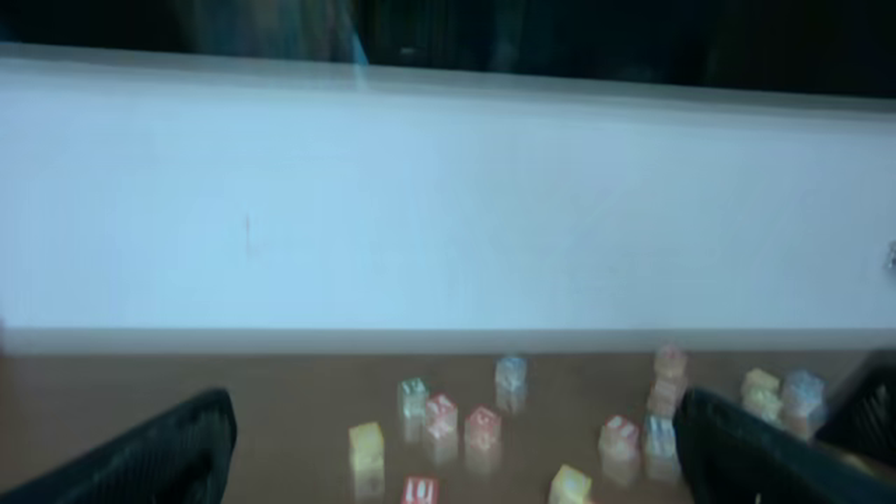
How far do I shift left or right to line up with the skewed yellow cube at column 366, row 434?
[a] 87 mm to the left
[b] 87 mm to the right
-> [a]
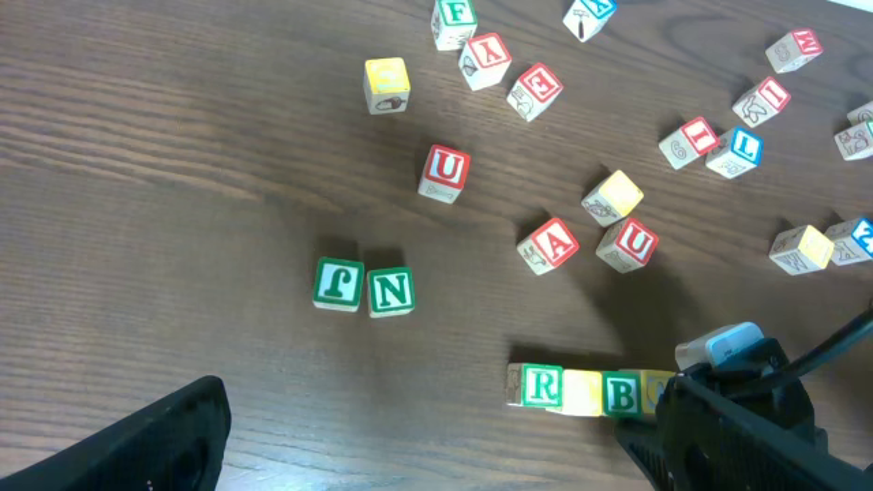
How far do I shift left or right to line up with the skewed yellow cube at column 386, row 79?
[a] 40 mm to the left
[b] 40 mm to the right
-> [a]
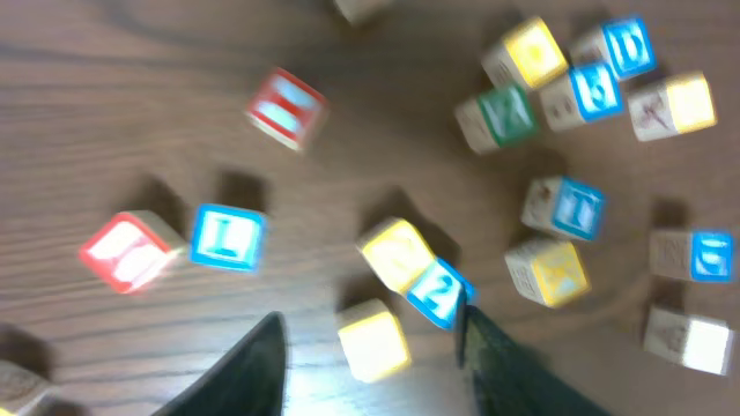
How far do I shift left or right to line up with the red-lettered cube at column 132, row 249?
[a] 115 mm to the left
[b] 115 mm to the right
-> [a]
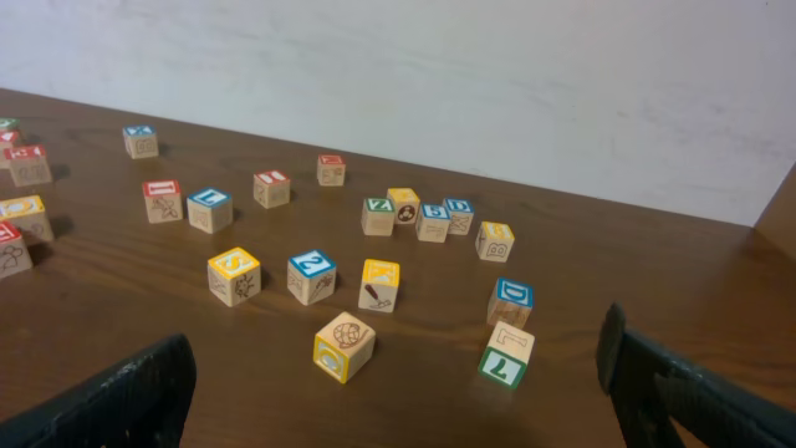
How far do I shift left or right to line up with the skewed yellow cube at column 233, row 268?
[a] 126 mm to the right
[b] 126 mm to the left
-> [b]
